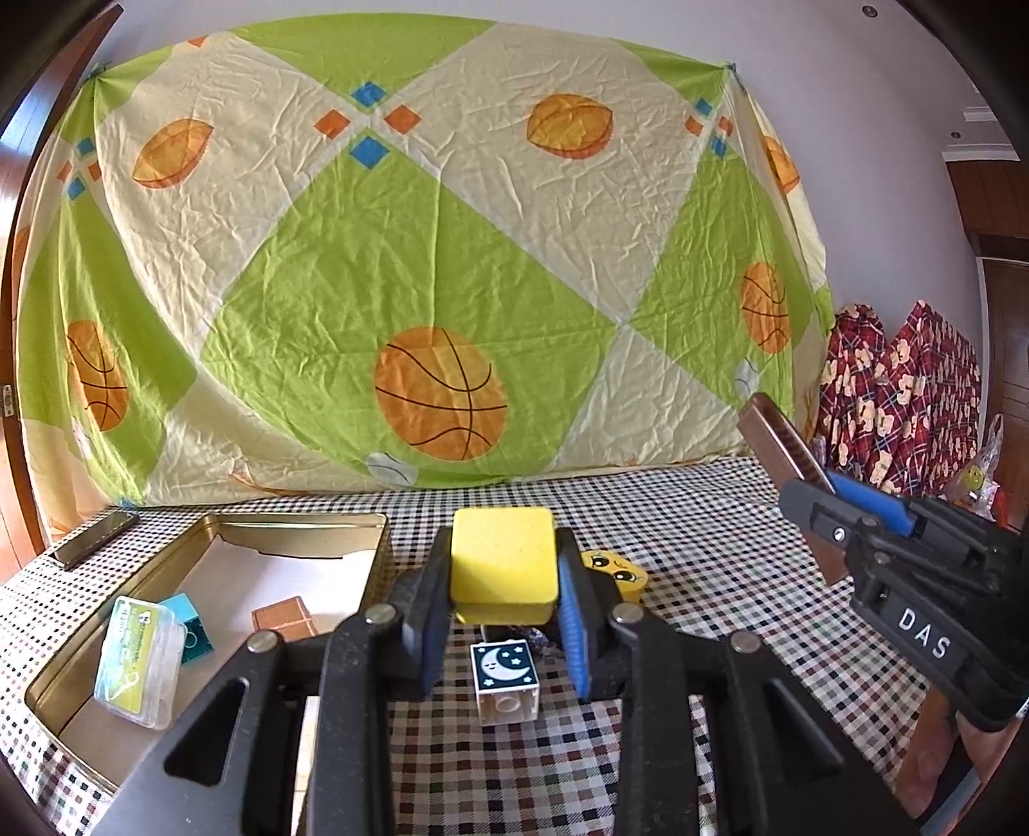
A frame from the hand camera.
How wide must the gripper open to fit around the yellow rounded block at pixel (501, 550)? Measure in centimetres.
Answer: 2.8
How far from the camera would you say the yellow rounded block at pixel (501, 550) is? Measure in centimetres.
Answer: 10.4
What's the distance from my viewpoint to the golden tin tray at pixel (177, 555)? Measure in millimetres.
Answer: 240
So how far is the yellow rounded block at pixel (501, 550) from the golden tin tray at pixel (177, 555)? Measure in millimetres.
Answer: 319
